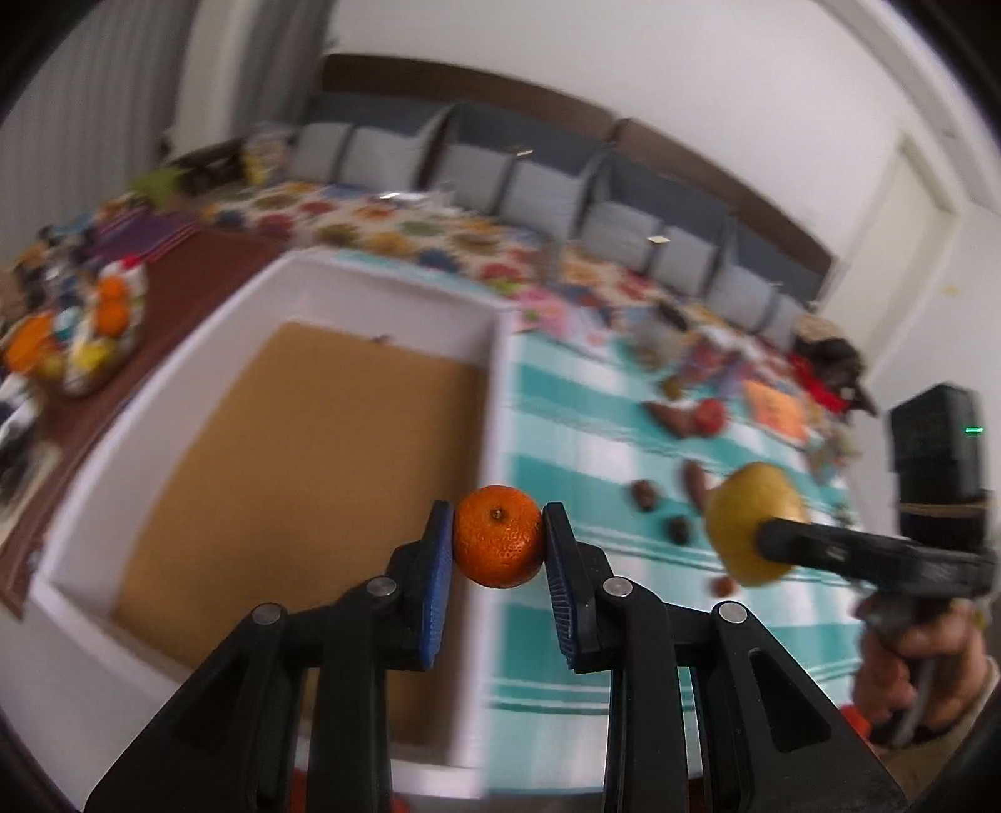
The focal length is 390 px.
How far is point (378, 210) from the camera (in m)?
1.063
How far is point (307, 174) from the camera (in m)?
1.120
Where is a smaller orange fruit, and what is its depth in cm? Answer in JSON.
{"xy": [498, 546], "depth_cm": 10.7}
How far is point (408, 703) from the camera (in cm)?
22.5
